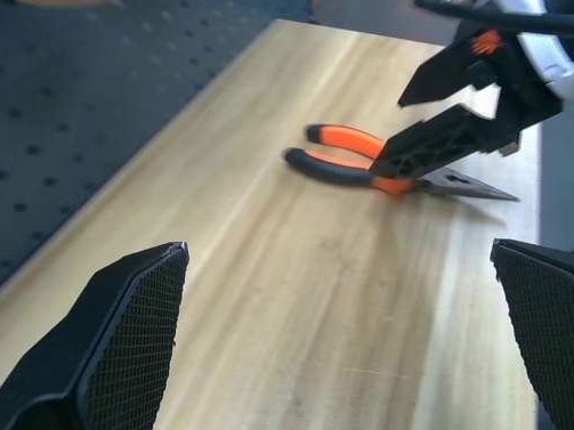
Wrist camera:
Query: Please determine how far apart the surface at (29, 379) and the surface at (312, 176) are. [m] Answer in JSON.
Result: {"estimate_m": 0.276}
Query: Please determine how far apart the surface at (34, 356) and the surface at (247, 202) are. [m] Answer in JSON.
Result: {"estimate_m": 0.247}
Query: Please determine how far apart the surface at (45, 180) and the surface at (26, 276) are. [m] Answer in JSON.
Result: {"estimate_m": 0.060}
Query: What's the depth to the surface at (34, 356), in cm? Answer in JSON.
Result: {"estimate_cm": 6.4}
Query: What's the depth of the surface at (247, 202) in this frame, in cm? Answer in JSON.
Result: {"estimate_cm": 30.9}
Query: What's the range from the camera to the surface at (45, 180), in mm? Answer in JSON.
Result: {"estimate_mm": 284}
